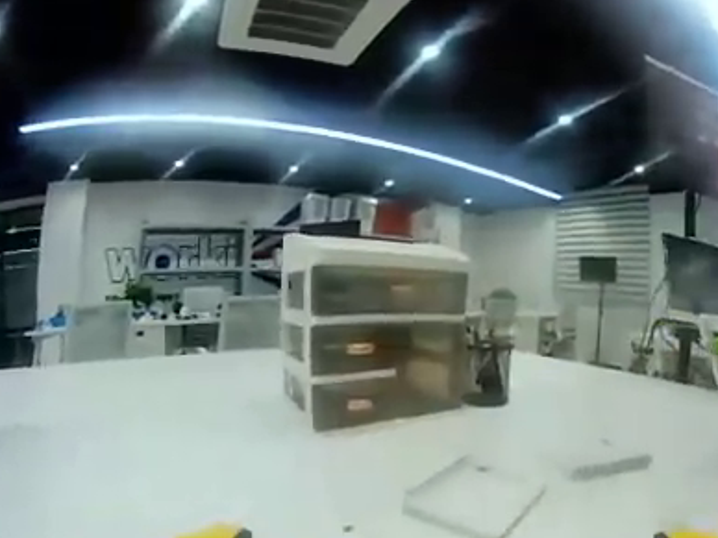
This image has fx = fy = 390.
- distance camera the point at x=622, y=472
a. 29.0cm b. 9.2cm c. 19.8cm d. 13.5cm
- a.
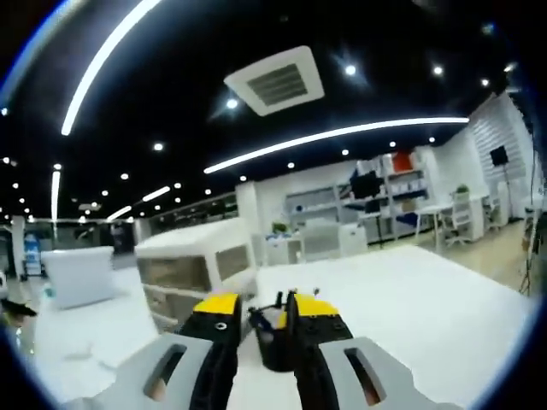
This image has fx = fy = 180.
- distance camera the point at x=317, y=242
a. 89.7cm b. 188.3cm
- b.
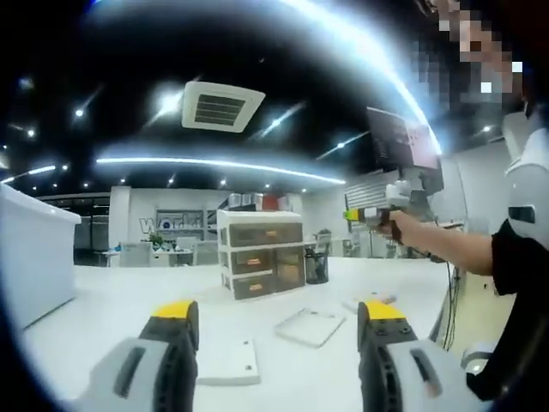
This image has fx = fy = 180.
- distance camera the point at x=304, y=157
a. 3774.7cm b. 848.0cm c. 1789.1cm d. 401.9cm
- d.
